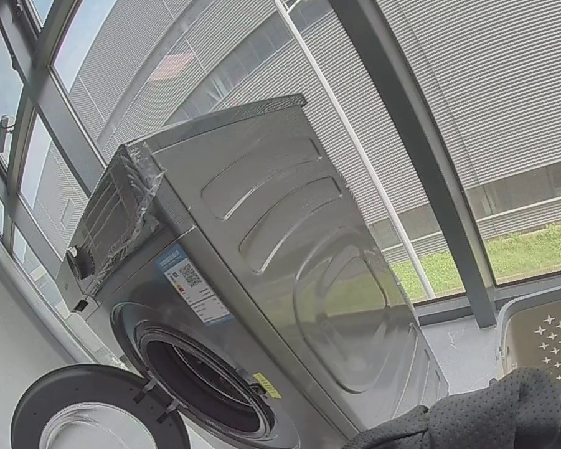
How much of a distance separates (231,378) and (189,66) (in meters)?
1.171

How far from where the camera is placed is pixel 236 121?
50.3 cm

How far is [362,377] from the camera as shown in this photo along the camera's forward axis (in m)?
0.489

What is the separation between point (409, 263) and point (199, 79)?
3.390 feet

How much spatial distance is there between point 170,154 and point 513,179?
0.897 meters

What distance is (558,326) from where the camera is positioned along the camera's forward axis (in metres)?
0.402

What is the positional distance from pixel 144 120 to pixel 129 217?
129.8 centimetres

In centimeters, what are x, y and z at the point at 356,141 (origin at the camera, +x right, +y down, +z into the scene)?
(22.0, -26.1, 99.2)

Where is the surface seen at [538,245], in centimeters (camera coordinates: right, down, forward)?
(80.1, 2.2, 82.0)

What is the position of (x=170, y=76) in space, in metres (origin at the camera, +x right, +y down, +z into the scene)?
(-0.456, -0.602, 1.329)

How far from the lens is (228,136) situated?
48.0 centimetres

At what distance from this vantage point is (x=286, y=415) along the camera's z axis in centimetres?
47.6

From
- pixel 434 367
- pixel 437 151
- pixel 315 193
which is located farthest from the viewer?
pixel 437 151

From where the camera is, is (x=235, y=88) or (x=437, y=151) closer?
(x=437, y=151)

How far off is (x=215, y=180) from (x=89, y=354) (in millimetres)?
3930

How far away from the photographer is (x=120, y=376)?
0.691m

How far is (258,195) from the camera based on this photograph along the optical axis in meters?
0.483

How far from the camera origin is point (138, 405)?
26.95 inches

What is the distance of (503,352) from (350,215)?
0.383 meters

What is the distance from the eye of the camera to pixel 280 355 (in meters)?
0.401

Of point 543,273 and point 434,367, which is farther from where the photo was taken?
point 543,273

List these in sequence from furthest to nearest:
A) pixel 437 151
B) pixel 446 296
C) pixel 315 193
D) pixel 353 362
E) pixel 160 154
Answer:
pixel 446 296 → pixel 437 151 → pixel 315 193 → pixel 353 362 → pixel 160 154

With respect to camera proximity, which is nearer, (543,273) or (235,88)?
(543,273)
